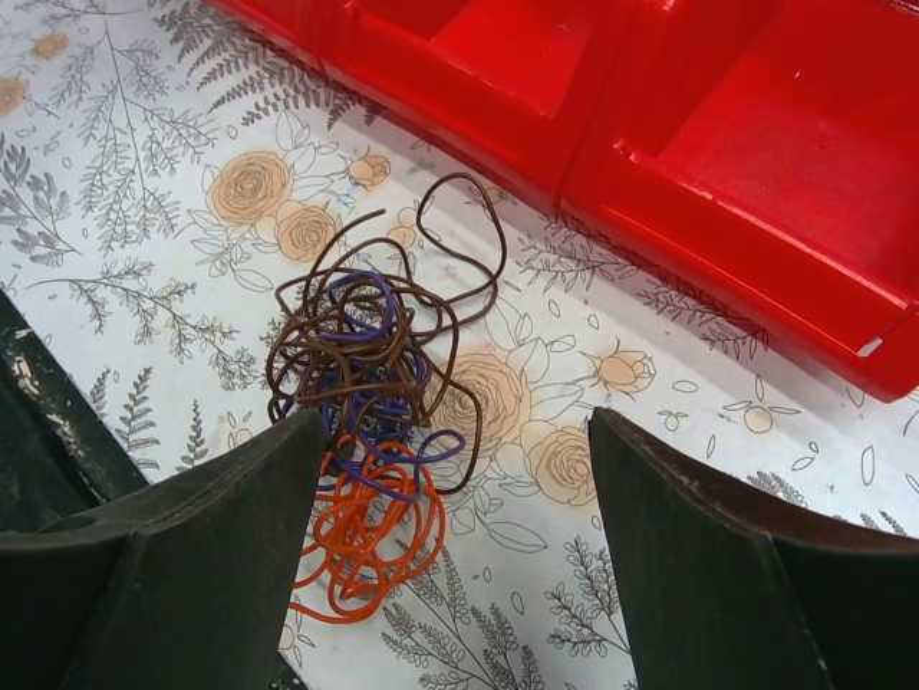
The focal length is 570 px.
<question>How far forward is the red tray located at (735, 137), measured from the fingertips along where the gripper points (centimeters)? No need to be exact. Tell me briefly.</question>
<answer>The red tray located at (735, 137): 13 centimeters.</answer>
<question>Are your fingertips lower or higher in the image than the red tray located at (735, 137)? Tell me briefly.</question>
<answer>The fingertips are lower in the image.</answer>
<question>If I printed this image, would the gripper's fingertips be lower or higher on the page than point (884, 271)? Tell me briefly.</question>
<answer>The gripper's fingertips are lower in the image.</answer>
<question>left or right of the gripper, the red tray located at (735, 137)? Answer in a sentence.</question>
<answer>It's right for the red tray located at (735, 137).</answer>
